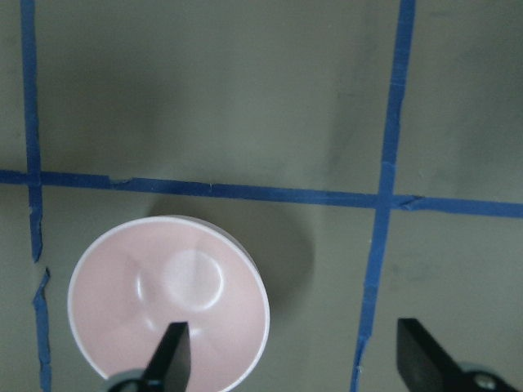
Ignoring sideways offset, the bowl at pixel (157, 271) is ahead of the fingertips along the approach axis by 10.9 centimetres.
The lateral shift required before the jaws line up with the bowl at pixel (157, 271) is 8.8 centimetres left.
